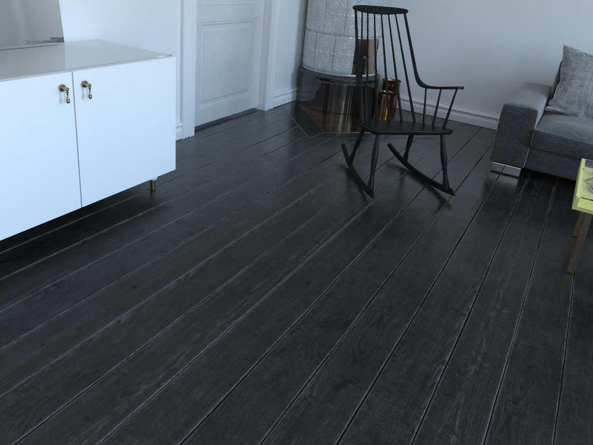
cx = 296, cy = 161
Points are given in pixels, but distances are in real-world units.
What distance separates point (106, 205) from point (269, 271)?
0.97 m

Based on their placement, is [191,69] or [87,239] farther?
[191,69]

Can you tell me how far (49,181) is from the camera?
209 centimetres

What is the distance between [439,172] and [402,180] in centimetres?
35

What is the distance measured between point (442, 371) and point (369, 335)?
273mm

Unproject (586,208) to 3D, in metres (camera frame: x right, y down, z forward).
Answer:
(1.24, 0.20, 2.17)

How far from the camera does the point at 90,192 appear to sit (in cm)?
230

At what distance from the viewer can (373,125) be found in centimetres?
303

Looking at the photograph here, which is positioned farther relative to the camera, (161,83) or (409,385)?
(161,83)

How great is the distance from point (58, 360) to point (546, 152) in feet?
9.86

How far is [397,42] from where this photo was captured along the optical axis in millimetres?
4776

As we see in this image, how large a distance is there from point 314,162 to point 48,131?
1751mm

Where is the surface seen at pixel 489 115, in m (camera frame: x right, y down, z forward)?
(1.71, -0.41, 4.52)

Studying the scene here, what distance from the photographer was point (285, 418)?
1465mm

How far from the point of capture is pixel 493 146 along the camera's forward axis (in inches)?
136

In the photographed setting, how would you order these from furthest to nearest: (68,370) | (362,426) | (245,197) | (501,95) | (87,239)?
(501,95) > (245,197) > (87,239) > (68,370) > (362,426)

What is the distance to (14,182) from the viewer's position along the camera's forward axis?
1.96 metres

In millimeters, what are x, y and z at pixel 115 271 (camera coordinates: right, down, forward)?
(-729, 442, 2053)

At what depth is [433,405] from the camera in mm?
1553

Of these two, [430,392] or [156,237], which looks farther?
[156,237]

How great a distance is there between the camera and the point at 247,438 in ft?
4.57

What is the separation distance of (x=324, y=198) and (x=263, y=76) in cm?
180

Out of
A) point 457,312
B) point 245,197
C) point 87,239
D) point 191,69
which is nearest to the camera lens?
point 457,312
